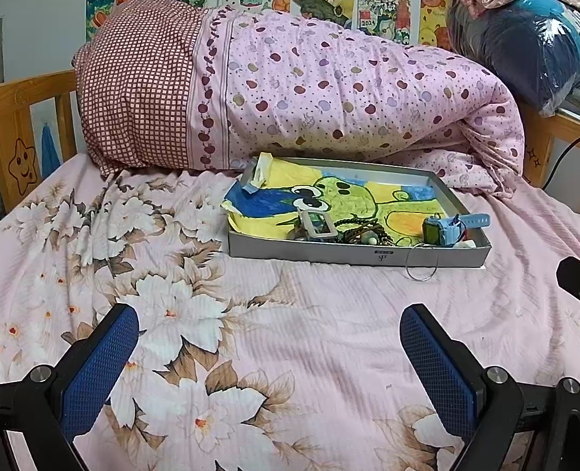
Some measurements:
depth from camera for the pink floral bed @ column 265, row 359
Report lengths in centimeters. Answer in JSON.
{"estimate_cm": 24.3}
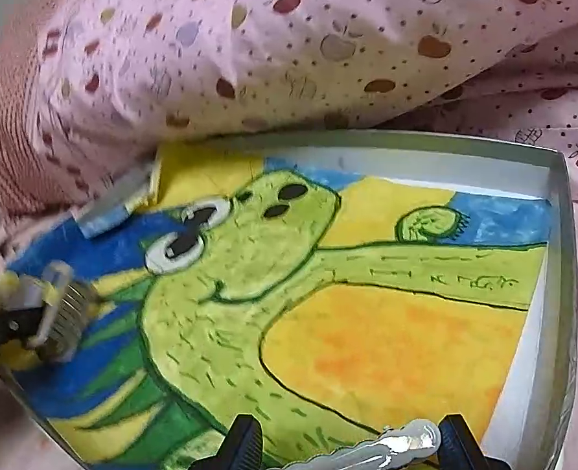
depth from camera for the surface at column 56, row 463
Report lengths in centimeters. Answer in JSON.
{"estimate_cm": 16.0}
